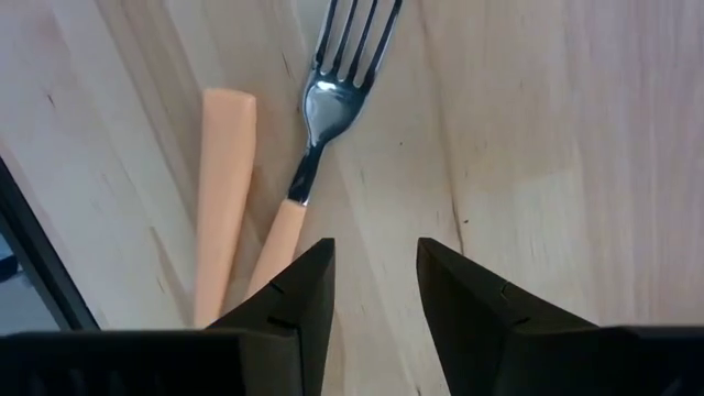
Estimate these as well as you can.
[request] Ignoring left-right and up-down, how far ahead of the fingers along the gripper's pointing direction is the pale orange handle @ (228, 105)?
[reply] 3.8 centimeters
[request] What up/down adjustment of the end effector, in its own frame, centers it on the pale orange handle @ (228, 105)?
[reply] 4.1 centimeters up
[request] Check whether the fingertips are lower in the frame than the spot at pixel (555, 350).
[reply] no
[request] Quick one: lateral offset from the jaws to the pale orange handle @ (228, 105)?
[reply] 5.5 centimeters to the left
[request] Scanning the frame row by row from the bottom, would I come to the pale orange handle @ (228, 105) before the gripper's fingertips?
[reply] no
